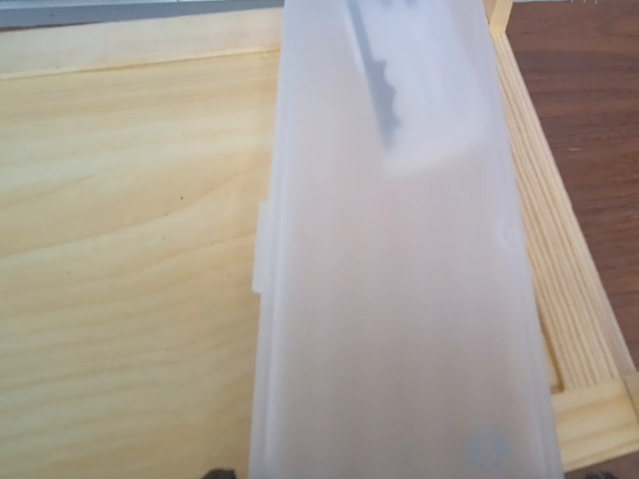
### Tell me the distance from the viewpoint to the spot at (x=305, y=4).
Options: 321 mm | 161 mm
161 mm

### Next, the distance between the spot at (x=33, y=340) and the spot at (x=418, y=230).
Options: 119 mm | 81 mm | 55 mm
119 mm

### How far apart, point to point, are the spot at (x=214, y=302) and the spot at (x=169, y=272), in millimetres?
18 mm

